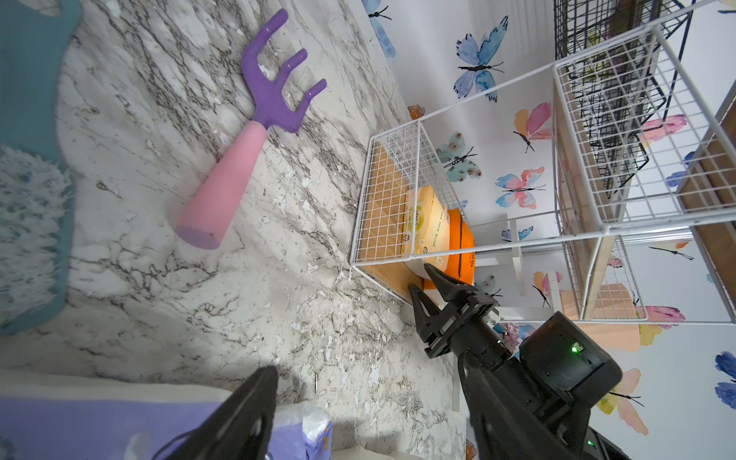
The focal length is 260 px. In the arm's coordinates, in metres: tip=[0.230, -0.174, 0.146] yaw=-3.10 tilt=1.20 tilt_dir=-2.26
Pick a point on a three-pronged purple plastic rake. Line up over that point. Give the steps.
Three-pronged purple plastic rake: at (208, 216)
Spot straight below the gripper: (183, 357)
Error right in the image ~ -0.012 m (as if seen from straight overhead; perspective puts the point's pixel right of the landing spot)
Error up in the image ~ 0.079 m
Image right, in the arm's axes = (cos(yaw), sin(yaw)) = (cos(-3.10), sin(-3.10)) = (-0.999, -0.042)
Image up, in the arm's axes = (-sin(yaw), cos(yaw)) = (0.042, -0.999)
Move = error right * image right + error up * image up = -0.012 * (-0.999, -0.042) + 0.079 * (0.042, -0.999) = (0.015, -0.078) m
Target = tip + move = (0.230, -0.174) + (0.015, -0.078) = (0.245, -0.252) m
Distance to move = sqrt(0.015**2 + (-0.078)**2) = 0.079 m
Lined up before the move (within 0.02 m)? 0.079 >= 0.02, so no
